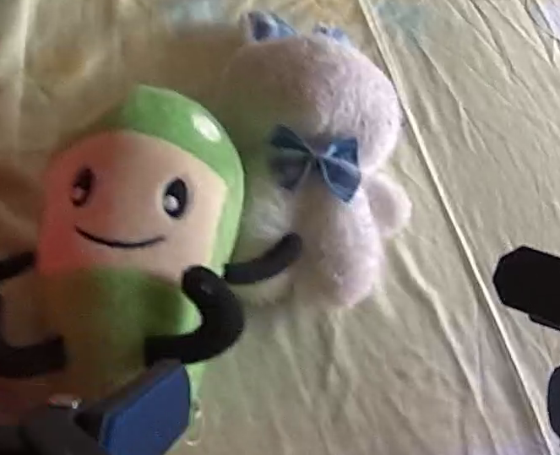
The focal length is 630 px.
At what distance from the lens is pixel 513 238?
0.312m

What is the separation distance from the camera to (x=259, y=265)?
0.236 m

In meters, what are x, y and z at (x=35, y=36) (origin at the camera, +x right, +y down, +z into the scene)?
(-0.136, -0.102, 0.314)

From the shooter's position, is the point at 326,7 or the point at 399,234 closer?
the point at 399,234

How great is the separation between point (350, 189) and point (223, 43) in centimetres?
13.2

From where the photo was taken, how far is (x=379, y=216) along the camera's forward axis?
10.64 inches

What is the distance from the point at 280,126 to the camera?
0.250 m

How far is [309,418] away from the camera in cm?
24.9

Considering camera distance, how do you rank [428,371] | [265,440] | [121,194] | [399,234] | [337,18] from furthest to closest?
[337,18], [399,234], [428,371], [265,440], [121,194]

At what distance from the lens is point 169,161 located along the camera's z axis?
0.208 metres

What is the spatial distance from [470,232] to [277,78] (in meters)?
0.132

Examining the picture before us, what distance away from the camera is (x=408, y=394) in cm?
26.1

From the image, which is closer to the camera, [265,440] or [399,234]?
[265,440]

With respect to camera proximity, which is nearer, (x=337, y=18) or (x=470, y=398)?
(x=470, y=398)

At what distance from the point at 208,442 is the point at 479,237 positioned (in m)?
0.168

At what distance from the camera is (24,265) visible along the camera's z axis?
21.5cm

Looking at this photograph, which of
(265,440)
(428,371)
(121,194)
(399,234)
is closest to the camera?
(121,194)

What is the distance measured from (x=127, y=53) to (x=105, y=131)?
0.128 meters

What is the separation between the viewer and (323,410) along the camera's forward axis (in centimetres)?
25.1

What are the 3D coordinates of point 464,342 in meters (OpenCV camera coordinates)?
(0.084, 0.053, 0.278)

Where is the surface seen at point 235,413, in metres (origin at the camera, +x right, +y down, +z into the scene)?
(-0.019, 0.074, 0.244)

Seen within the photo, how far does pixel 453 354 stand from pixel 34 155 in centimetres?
21.5
